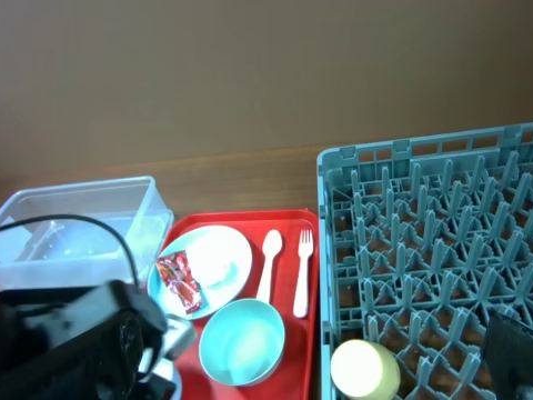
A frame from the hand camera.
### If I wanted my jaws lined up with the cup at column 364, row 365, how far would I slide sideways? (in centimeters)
5.4 centimeters right, more or less.

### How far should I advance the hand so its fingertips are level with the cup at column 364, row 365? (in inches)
The cup at column 364, row 365: 7.9 inches.

